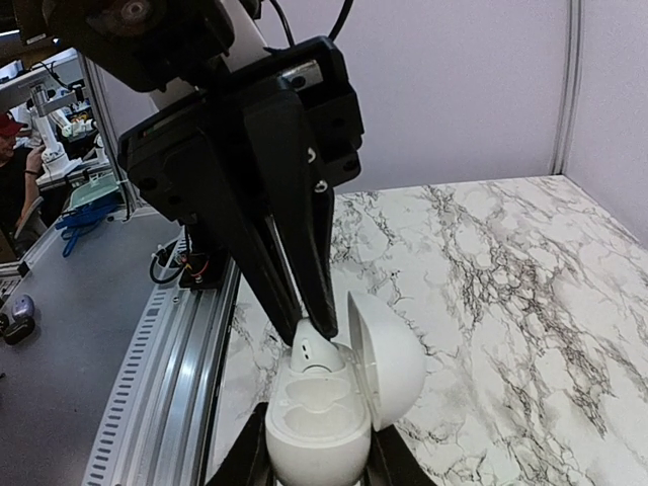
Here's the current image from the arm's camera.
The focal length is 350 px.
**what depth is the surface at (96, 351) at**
399 mm or so.

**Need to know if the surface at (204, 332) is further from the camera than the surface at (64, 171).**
no

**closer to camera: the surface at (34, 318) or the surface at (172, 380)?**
It looks like the surface at (172, 380) is nearer.

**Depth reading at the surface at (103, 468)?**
It's roughly 262 mm from the lens.

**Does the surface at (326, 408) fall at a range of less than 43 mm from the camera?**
no

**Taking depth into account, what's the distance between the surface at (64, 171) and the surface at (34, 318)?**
Around 816 mm, point to point.

